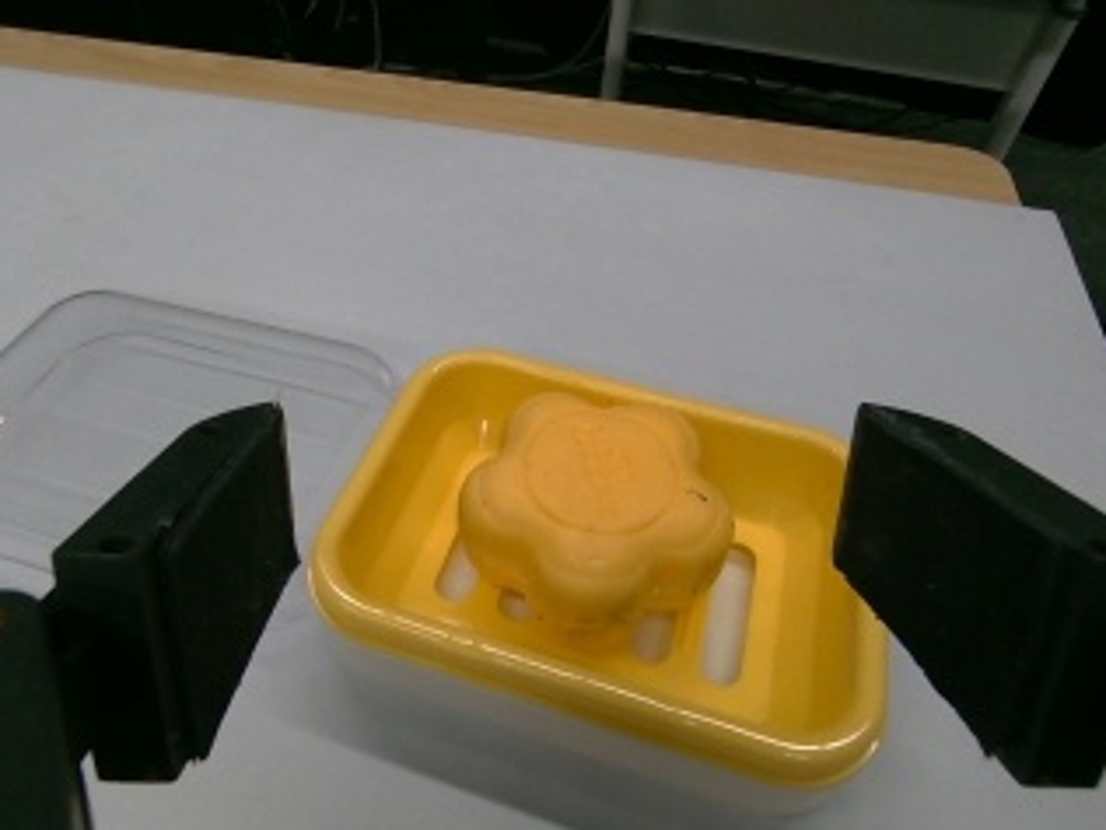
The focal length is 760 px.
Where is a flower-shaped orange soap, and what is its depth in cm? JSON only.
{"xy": [596, 520], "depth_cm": 16.9}
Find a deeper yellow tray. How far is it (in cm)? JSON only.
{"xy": [470, 386], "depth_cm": 22.2}
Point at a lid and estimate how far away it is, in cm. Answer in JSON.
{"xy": [127, 365], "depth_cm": 26.8}
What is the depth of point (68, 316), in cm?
28.2
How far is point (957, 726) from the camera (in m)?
0.187
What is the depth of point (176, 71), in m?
0.465
